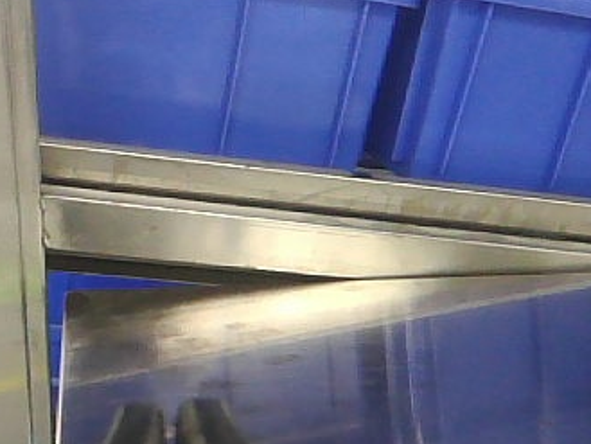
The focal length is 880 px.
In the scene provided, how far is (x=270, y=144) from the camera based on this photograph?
0.76 m

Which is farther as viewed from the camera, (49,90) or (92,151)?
(49,90)

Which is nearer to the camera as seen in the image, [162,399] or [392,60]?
[162,399]

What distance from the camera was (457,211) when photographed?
2.395ft

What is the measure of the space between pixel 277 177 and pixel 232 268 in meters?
0.08

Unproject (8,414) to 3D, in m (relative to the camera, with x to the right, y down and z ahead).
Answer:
(-0.209, 0.141, 0.624)

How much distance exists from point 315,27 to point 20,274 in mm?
316

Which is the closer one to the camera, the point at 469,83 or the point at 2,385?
the point at 2,385

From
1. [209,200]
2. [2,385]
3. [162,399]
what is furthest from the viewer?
[209,200]

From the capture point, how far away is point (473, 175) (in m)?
0.78

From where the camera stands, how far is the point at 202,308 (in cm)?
60.4

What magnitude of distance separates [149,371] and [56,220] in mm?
152

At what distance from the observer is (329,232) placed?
2.173 ft

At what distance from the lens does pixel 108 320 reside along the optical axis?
0.58 meters

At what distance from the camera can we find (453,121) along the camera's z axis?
2.478 ft

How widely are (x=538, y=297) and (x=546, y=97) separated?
7.55 inches

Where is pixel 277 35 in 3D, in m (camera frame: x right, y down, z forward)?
(-0.015, -0.153, 0.731)

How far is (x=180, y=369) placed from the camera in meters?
0.52

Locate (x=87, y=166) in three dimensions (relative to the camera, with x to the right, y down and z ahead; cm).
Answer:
(-15.4, -4.2, 64.6)

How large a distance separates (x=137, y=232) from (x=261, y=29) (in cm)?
21.1

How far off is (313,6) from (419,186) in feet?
0.55

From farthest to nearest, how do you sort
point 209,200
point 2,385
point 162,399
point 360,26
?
1. point 360,26
2. point 209,200
3. point 2,385
4. point 162,399

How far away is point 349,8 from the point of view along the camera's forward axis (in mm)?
737
